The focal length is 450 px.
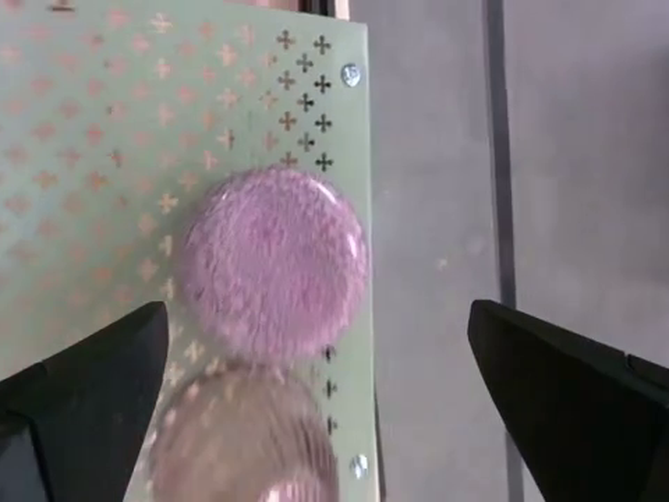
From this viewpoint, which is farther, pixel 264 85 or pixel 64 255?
pixel 264 85

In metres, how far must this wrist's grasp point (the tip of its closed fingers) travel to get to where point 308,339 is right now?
0.038

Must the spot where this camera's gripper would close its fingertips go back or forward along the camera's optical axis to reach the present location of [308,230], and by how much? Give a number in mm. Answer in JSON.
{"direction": "forward", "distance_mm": 36}

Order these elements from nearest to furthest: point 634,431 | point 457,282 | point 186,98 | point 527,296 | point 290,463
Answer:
point 634,431, point 290,463, point 186,98, point 457,282, point 527,296

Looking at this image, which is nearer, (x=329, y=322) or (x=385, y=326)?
(x=329, y=322)

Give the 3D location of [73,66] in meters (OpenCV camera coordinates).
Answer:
(-0.089, -0.063, 0.147)

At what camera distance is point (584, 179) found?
5.806ft

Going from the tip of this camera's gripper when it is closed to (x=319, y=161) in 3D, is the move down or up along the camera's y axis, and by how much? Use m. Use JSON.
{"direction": "up", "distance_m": 0.056}

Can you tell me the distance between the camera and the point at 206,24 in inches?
6.63

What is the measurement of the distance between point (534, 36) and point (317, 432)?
1.829 meters

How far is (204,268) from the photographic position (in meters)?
0.131

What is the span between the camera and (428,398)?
1.437 meters

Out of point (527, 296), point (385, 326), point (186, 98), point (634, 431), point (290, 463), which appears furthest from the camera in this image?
point (527, 296)

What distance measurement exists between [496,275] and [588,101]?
0.783 meters

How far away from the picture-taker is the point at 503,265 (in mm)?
1581

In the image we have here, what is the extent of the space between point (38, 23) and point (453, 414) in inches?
60.84

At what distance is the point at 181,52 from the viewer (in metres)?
0.165

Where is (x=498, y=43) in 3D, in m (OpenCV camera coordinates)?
(0.537, -0.685, 1.558)

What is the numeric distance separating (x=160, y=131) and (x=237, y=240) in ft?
0.197

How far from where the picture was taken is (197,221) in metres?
0.136

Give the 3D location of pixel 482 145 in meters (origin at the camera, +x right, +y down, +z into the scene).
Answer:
(0.477, -0.342, 1.530)

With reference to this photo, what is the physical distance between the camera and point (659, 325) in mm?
1981

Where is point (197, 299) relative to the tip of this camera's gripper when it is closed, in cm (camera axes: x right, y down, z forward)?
(-4.0, -0.4, 2.2)

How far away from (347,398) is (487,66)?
5.158 ft

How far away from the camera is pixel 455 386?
1488 millimetres

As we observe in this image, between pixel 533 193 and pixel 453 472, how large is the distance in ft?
3.168

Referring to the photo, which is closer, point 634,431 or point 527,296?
point 634,431
